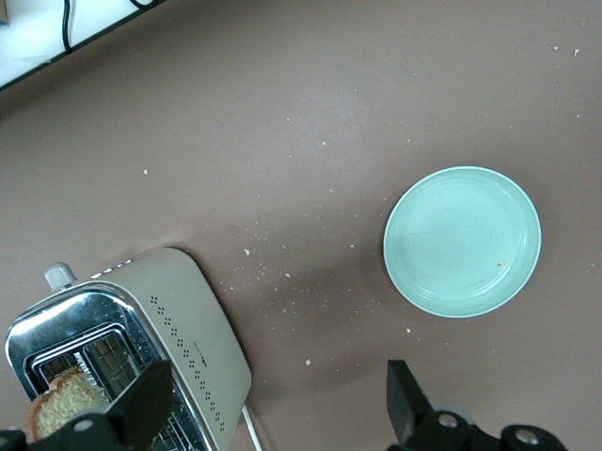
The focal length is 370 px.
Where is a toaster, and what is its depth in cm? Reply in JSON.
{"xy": [149, 309], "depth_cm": 35.5}
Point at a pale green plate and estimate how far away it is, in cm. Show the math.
Location: (463, 232)
Opposite edges: (384, 241), (540, 241)
Apparent span = 540 − 384 = 156 px
Physical span ≈ 19.9 cm
Distance = focal length × physical span ÷ apparent span = 370 × 19.9 ÷ 156 = 47.2 cm
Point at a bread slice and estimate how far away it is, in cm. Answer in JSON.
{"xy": [71, 394], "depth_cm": 35.0}
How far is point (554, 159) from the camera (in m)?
0.461
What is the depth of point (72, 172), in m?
0.506
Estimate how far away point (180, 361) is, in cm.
36.5
